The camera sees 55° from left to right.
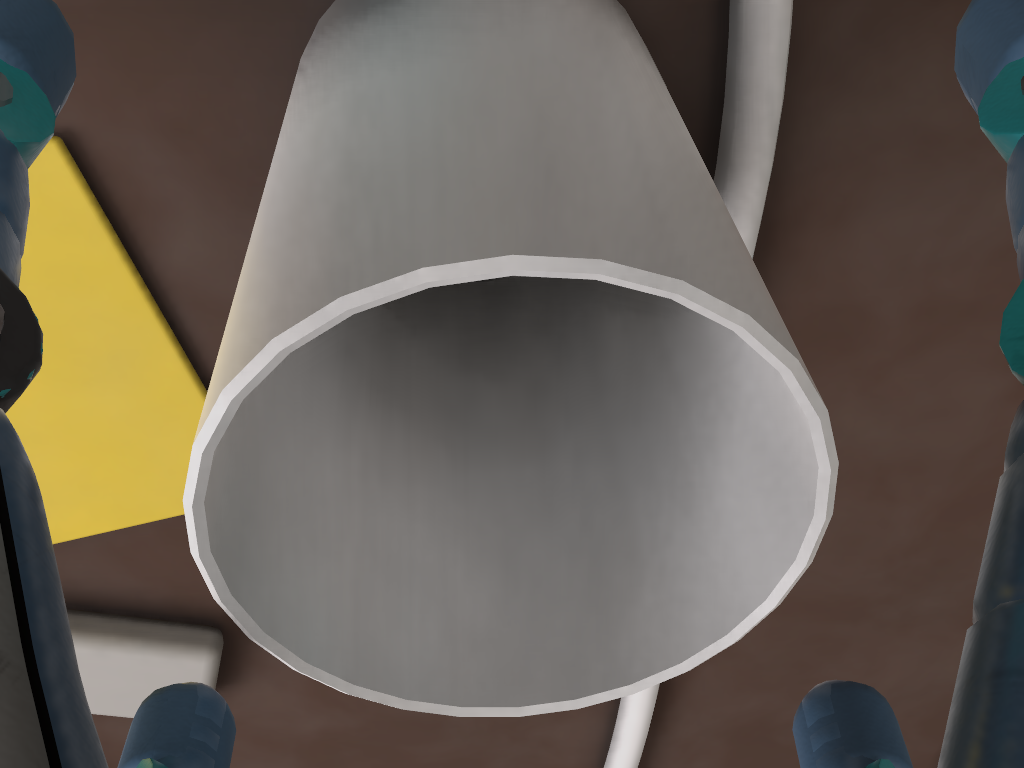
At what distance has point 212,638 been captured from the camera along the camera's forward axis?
1.258ft

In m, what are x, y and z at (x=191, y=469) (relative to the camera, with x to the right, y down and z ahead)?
(-0.045, 0.012, 0.138)

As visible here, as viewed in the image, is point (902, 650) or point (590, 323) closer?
point (590, 323)

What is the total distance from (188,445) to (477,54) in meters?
0.199

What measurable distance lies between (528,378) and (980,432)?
0.635 feet

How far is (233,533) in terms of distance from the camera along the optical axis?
161 millimetres

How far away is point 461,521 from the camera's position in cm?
21.6

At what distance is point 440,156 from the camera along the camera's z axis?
144mm

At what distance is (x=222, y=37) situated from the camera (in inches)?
9.79

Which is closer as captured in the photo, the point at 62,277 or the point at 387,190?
the point at 387,190

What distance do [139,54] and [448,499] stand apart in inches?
5.51

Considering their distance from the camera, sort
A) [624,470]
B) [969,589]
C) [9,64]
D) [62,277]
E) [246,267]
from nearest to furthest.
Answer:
[9,64] < [246,267] < [624,470] < [62,277] < [969,589]

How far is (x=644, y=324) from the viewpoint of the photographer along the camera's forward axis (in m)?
0.242

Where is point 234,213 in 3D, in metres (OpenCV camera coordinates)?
(-0.079, -0.049, 0.280)

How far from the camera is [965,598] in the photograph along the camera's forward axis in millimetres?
415

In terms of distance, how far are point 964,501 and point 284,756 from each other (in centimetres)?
31.8

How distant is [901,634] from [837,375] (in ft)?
0.521

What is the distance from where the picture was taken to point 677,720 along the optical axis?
458mm

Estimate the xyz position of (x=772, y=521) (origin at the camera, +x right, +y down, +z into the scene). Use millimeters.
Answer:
(45, 24, 169)

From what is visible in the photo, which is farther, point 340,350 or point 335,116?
point 340,350

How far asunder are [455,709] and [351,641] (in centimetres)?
2.3

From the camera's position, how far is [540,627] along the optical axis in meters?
0.194

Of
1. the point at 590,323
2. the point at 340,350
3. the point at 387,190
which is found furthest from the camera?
the point at 590,323
